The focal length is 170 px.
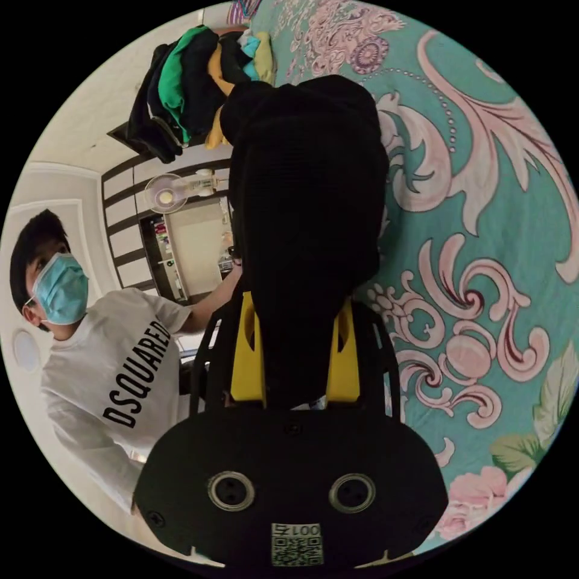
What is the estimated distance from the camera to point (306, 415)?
48 millimetres

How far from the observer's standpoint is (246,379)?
66mm

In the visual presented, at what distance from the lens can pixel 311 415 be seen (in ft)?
0.156

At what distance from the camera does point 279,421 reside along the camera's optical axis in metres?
0.045

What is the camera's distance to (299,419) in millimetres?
46

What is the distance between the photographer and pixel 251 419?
46 mm

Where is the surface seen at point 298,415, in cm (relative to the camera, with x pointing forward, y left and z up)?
(4.8, -0.2, -3.9)

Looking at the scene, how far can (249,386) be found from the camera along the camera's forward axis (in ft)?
0.207

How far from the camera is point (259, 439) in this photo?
0.132ft

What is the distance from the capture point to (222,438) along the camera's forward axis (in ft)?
0.129
